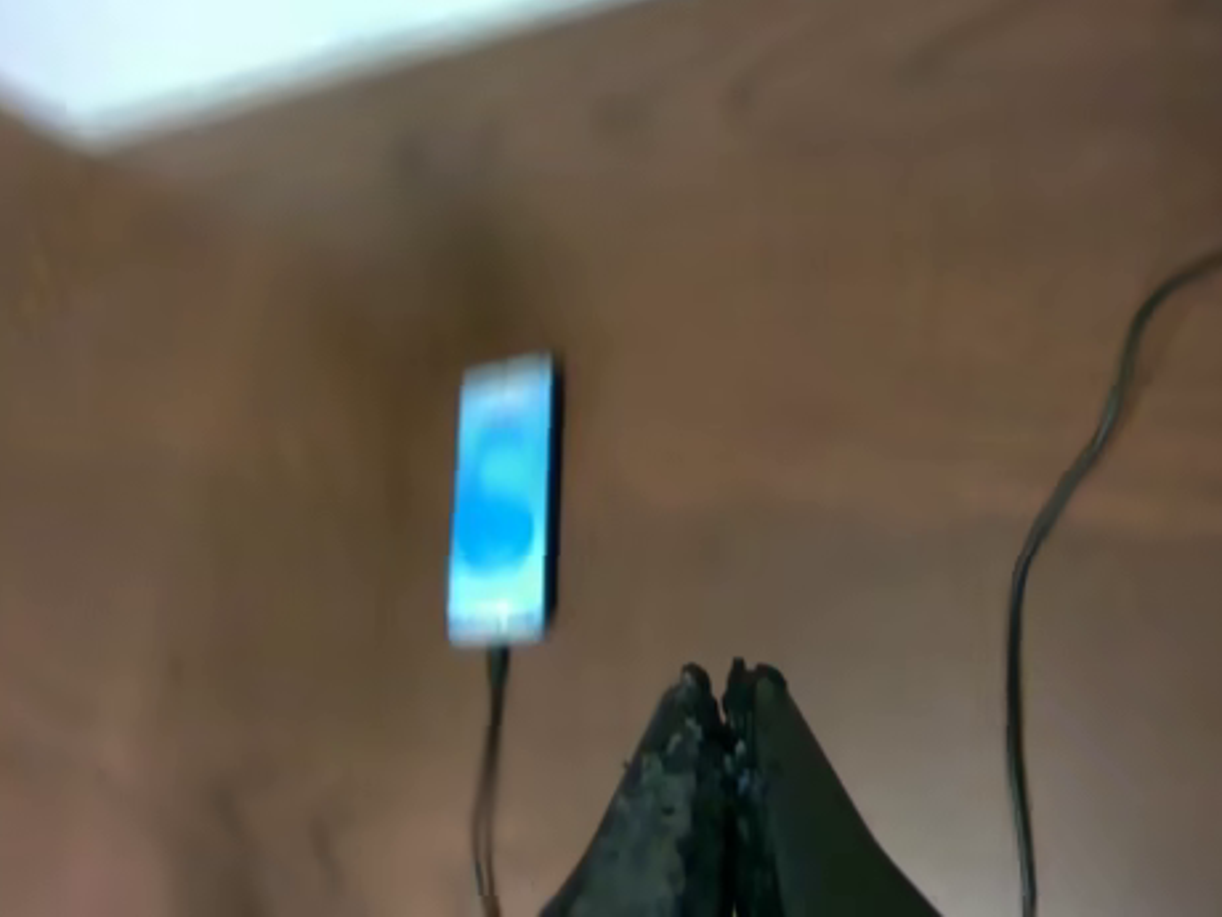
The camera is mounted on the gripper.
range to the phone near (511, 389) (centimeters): 52.4
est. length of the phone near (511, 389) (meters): 0.173
